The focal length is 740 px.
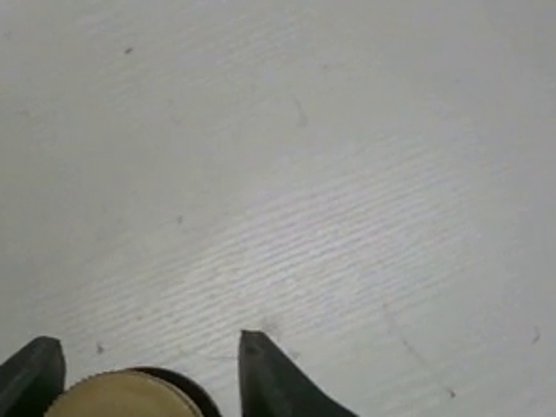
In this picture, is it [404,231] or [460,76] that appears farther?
[460,76]

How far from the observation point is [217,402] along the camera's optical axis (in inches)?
10.11

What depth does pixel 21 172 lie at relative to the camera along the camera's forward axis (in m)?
0.274

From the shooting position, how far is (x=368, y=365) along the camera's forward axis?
266mm

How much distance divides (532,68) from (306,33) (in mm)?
88

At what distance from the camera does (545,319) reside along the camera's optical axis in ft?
0.910

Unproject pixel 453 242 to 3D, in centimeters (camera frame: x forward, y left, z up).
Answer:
(28.3, -6.3, -1.3)

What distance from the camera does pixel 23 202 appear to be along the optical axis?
27.1 cm

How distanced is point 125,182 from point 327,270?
8.2 cm

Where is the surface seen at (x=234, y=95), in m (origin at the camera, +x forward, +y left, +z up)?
(0.291, 0.017, 0.044)

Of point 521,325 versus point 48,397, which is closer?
point 48,397

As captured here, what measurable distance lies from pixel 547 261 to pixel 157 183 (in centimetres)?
14.6

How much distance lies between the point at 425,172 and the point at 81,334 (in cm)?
14.1

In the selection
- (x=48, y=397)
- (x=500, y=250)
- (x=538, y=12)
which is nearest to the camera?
(x=48, y=397)

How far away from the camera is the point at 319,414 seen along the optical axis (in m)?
0.101

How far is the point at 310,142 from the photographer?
11.36 inches

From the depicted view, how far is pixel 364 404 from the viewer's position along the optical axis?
0.262 metres

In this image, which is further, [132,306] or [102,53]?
[102,53]

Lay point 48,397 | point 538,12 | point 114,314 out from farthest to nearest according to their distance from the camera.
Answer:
point 538,12, point 114,314, point 48,397

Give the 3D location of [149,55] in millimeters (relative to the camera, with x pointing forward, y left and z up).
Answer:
(293, 51, 60)

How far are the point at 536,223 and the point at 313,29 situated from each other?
112mm

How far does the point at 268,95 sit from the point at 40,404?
0.619 ft

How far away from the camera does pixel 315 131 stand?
29.0cm
